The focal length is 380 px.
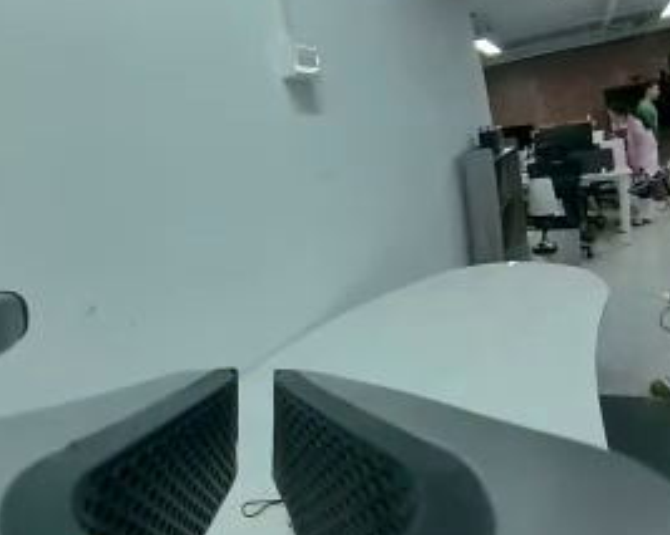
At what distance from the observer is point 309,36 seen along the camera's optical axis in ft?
2.533

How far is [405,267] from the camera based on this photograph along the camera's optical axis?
1.195m

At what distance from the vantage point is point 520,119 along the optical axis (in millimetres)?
4564

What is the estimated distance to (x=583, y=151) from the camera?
3318 mm

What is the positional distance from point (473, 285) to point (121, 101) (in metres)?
0.850

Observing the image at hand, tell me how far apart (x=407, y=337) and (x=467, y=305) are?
18.3 cm

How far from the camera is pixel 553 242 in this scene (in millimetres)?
2066

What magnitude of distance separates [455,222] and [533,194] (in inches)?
25.55

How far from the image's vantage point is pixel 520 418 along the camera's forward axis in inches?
19.44

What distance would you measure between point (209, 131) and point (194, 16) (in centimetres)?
20.9

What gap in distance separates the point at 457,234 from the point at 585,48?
4244mm

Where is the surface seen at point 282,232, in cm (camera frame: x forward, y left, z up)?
(73.9, 10.2, 6.7)

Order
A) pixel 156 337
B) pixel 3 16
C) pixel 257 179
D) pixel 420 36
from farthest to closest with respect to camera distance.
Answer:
pixel 420 36 → pixel 257 179 → pixel 156 337 → pixel 3 16

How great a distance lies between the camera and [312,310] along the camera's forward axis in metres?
0.833

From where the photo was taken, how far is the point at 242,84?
62.2 cm

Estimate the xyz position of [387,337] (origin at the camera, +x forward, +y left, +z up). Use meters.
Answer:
(0.757, -0.102, -0.136)

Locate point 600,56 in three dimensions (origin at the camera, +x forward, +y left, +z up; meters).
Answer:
(3.839, -3.348, 2.322)

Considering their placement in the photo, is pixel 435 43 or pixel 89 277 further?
pixel 435 43

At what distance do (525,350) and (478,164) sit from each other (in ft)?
3.617

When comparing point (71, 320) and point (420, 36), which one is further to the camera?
point (420, 36)

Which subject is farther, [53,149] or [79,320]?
[79,320]

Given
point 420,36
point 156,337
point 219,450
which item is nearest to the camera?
point 219,450

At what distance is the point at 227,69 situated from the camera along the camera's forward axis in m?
0.592
